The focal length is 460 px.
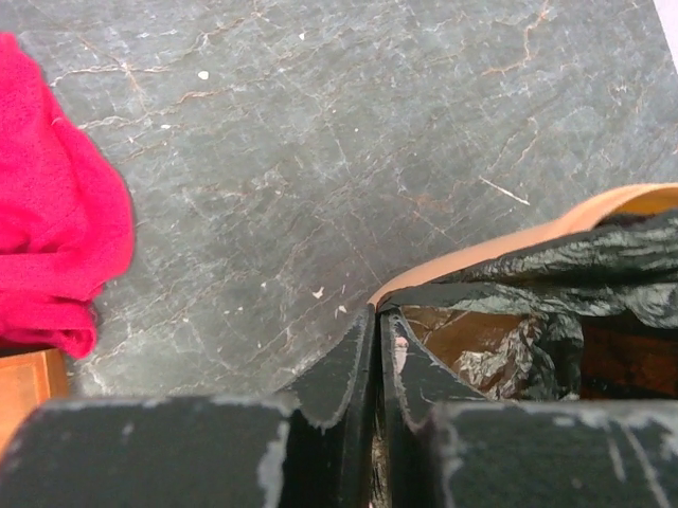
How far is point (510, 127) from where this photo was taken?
48.3 cm

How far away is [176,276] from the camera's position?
0.357 metres

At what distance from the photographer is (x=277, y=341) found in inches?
14.72

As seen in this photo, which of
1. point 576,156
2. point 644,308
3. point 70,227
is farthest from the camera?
point 576,156

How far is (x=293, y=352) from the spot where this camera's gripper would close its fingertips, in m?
0.241

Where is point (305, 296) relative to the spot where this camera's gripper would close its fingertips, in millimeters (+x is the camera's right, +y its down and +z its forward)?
(-39, 17, 237)

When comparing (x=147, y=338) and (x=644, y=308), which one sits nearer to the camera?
(x=644, y=308)

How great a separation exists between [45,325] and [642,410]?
34.6cm

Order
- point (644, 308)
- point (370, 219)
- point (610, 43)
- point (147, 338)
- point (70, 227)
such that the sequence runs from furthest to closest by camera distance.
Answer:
point (610, 43)
point (370, 219)
point (147, 338)
point (70, 227)
point (644, 308)

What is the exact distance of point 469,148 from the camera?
0.461 metres

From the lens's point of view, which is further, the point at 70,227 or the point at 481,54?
the point at 481,54

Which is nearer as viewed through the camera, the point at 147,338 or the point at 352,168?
the point at 147,338

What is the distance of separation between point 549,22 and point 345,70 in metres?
0.285

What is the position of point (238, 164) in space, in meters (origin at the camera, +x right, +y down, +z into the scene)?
(-0.080, -0.073, 0.383)

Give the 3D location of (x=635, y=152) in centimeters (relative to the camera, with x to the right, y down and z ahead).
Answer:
(37.7, -12.9, 54.6)

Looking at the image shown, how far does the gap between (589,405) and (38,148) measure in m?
0.359

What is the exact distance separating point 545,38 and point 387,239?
33.1cm

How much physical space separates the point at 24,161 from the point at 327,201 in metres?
0.212

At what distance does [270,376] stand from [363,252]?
0.130 metres

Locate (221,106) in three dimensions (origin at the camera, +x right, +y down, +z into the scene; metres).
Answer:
(-0.095, -0.121, 0.385)

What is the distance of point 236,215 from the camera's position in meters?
0.377

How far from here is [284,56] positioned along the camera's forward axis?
409mm

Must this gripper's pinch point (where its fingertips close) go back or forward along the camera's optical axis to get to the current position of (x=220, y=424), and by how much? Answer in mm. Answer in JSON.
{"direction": "back", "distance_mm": 115}

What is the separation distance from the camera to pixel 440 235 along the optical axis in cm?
43.6

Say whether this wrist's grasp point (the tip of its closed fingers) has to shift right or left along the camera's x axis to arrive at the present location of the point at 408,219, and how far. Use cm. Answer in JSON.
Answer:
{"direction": "right", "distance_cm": 5.3}

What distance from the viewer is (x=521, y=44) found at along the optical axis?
50.5cm

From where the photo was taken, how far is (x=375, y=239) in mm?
413
